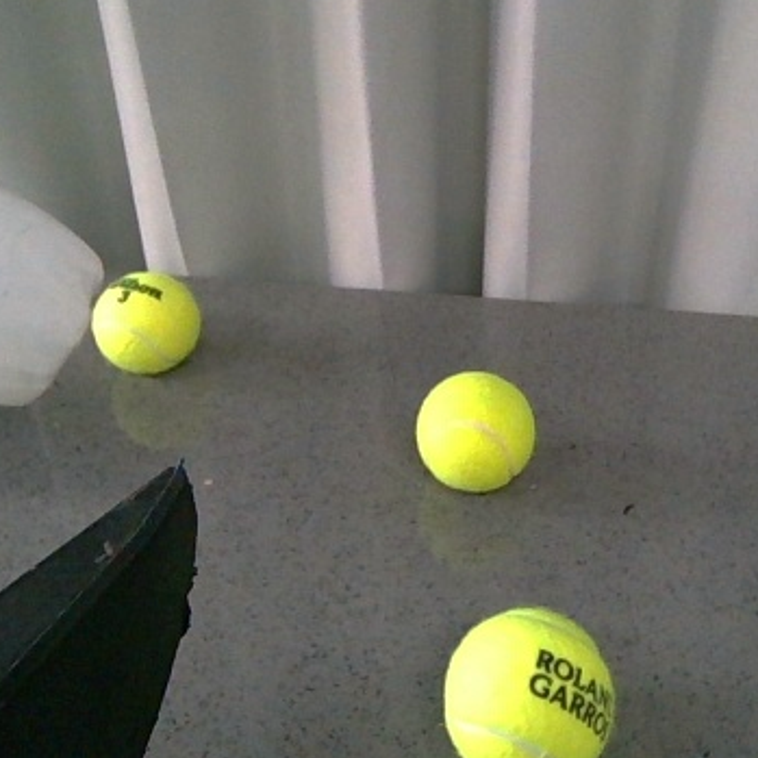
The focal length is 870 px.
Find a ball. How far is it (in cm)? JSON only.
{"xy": [526, 693], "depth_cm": 30.9}
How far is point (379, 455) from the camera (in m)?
0.522
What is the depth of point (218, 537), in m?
0.462
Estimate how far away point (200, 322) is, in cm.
59.8
